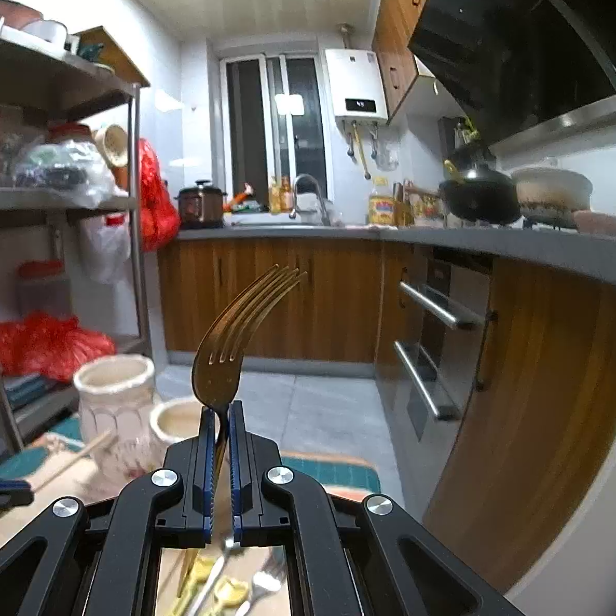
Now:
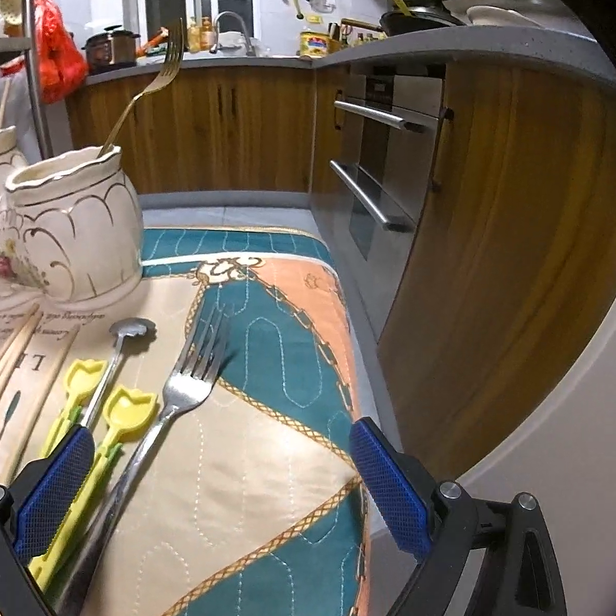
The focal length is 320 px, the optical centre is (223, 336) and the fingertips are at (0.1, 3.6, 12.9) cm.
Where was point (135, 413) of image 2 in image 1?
[234, 594]
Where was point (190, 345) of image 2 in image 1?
[270, 555]
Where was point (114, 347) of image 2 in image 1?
[221, 549]
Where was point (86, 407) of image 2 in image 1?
[203, 586]
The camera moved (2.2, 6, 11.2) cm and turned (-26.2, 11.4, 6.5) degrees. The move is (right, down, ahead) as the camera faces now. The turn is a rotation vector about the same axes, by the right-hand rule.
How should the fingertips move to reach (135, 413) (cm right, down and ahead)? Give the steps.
Match in image 1: (234, 594)
Lens distortion: too large to triangulate
Depth by eye ≈ 14.4 cm
Right of the camera ≈ -4.2 cm
Down from the camera ≈ 3.7 cm
From the fingertips = (right, down, depth) - fingertips = (-4.2, 3.7, 14.4) - (0.1, 3.6, 12.9) = (-4.3, 0.1, 1.5) cm
Would the fingertips close on that exact spot? maybe
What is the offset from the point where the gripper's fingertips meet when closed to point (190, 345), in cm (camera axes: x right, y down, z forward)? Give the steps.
Match in image 1: (270, 555)
Lens distortion: too large to triangulate
Depth by eye ≈ 17.8 cm
Right of the camera = (x - centre x) × depth / focal length = (190 - 223) × 17.8 / 320 = -1.8 cm
Down from the camera = (y - centre y) × depth / focal length = (345 - 336) × 17.8 / 320 = 0.5 cm
From the fingertips = (right, down, depth) - fingertips = (-1.8, 0.5, 17.8) - (0.1, 3.6, 12.9) = (-1.9, -3.1, 4.9) cm
Would the fingertips close on that exact spot? no
